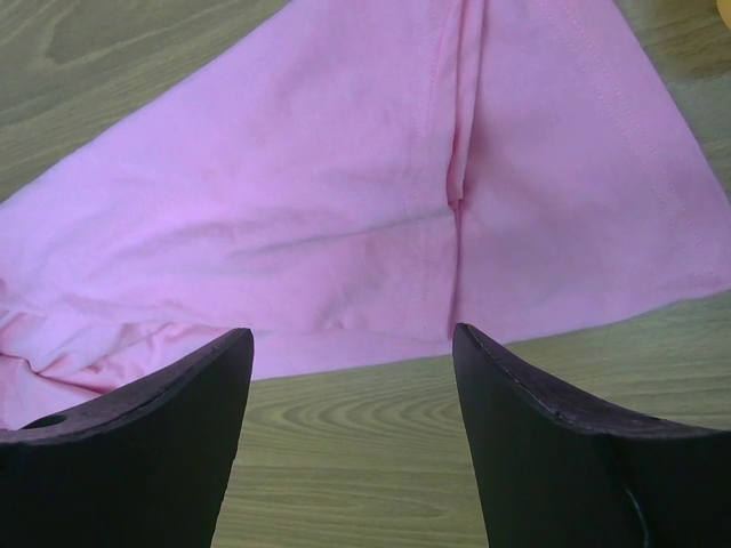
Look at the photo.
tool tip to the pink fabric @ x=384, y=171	11.7 cm
